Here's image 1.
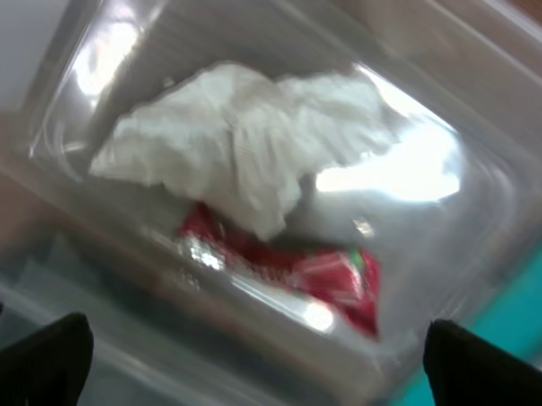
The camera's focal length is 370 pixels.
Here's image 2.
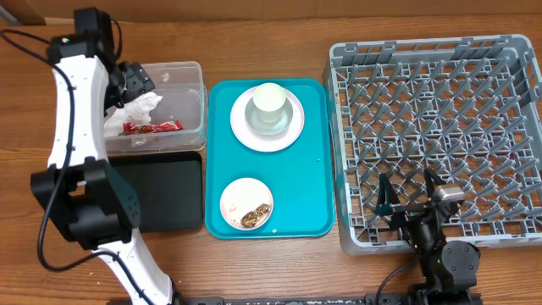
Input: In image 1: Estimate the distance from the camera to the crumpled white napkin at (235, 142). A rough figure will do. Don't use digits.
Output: Two hundred six millimetres
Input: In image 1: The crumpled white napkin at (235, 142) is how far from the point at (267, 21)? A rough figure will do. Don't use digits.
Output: Seventy-seven millimetres
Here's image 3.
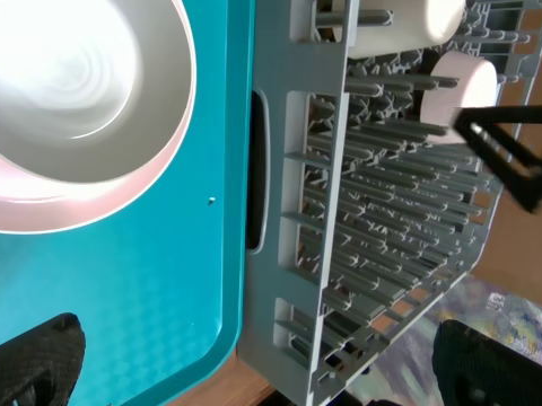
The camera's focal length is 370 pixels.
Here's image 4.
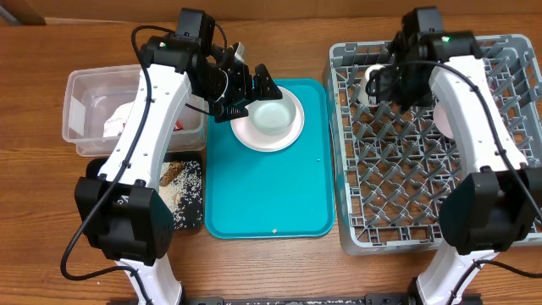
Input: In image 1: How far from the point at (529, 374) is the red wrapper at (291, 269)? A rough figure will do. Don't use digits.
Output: One hundred fifty-three millimetres
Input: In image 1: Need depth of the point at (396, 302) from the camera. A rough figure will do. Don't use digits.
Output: Two hundred fifty millimetres
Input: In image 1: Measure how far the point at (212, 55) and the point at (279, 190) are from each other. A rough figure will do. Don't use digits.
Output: Ninety-two millimetres
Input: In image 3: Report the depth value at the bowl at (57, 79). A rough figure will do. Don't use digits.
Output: Two hundred nine millimetres
